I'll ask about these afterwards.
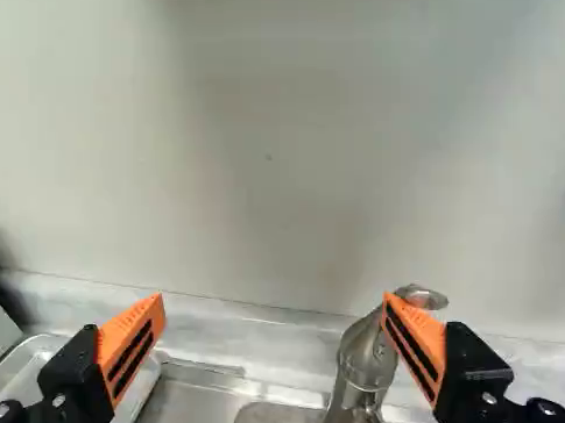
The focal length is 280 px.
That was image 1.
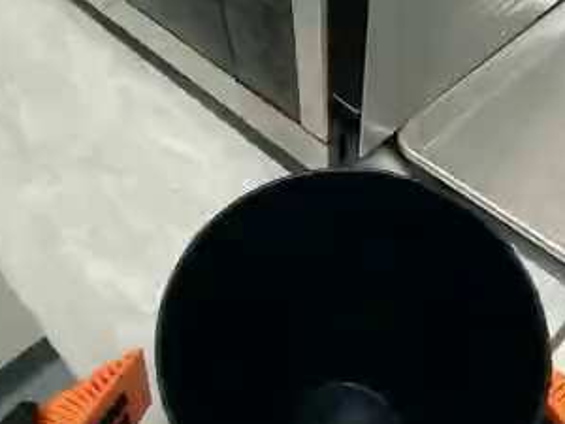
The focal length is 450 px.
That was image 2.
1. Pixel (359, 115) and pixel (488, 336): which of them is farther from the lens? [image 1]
Pixel (488, 336) is deeper.
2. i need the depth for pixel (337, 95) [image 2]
0.257m.
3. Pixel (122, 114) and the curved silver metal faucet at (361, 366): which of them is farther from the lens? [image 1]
That would be pixel (122, 114).
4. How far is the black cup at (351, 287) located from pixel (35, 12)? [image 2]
The distance is about 0.530m.
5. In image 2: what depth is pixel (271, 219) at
0.152m.
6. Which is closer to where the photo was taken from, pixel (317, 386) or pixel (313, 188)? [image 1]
Pixel (313, 188) is closer to the camera.
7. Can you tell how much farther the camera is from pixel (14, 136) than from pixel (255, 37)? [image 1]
Around 0.074m, I think.
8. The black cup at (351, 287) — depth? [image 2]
Somewhere near 0.174m.
